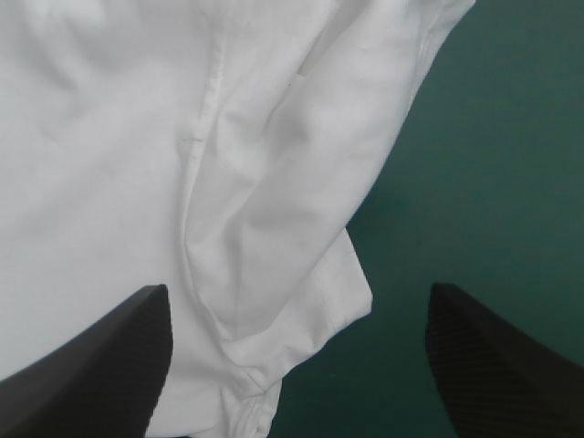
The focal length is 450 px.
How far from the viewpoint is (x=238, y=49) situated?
20.7cm

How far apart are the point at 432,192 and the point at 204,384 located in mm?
148

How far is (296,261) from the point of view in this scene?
19.7 centimetres

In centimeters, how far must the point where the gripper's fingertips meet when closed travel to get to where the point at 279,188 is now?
8.6

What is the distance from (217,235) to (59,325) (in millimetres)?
95

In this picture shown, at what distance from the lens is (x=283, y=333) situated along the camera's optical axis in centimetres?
21.6

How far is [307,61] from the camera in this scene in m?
0.205

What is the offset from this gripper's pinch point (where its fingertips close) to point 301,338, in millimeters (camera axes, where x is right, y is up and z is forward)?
(4, -34, 92)

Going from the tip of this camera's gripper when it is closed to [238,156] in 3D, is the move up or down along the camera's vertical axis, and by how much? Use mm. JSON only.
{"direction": "up", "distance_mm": 52}

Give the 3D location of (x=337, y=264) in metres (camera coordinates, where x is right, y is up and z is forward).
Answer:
(0.022, -0.032, 0.220)

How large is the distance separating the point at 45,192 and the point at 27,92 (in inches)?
1.84

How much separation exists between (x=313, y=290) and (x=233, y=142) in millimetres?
81

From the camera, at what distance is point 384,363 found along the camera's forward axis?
0.228 metres

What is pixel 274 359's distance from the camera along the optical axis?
0.215m

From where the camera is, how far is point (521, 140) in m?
0.211

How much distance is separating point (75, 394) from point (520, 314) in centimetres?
21.1

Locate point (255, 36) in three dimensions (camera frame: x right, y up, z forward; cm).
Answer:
(-1.6, 7.4, 20.6)

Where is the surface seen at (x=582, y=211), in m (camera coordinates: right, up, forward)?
(0.137, -0.006, 0.215)

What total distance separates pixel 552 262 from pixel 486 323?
0.149 m

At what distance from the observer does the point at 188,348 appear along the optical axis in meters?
0.228

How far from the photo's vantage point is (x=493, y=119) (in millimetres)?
210

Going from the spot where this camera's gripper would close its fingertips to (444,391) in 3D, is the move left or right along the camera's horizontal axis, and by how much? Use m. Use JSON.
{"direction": "right", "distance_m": 0.036}
